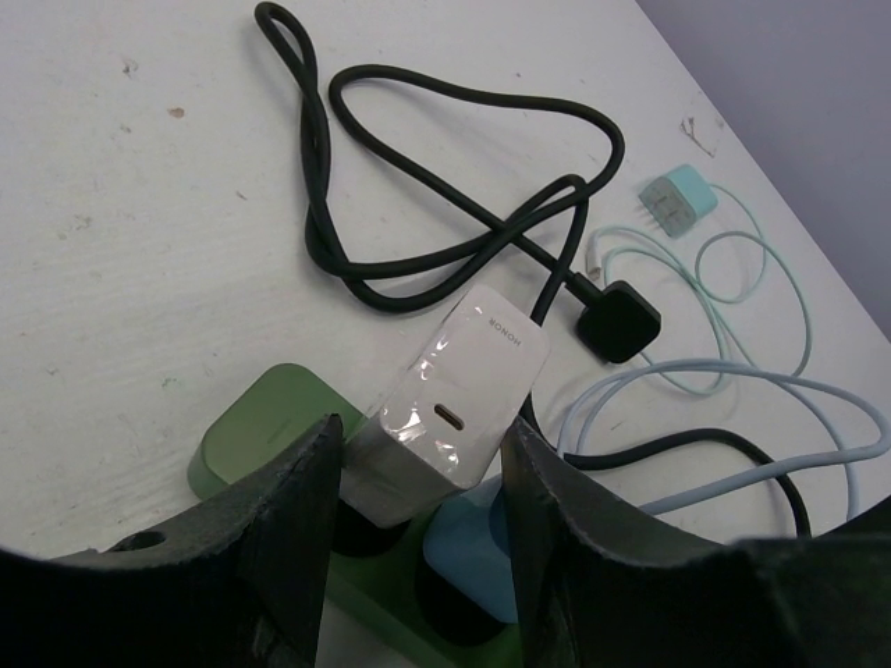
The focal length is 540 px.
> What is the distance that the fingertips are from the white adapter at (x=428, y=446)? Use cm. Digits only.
2.7
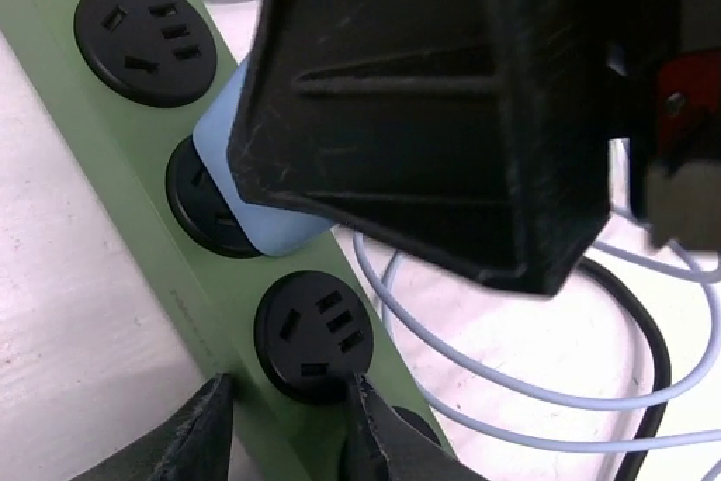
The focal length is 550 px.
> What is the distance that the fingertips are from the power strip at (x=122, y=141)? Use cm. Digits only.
7.5
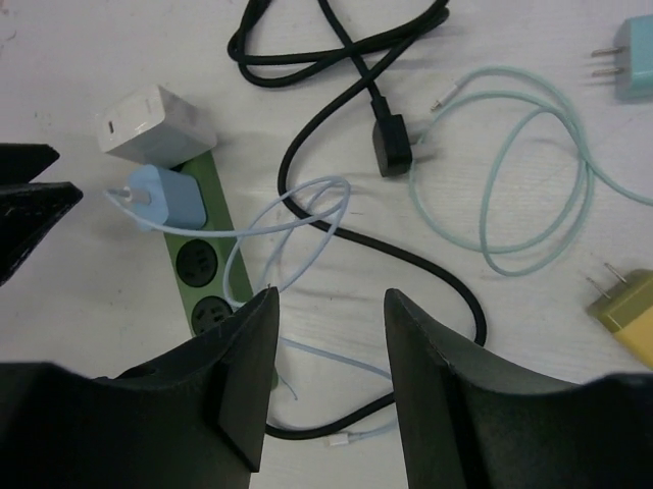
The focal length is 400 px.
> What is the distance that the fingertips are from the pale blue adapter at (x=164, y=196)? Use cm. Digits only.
16.4
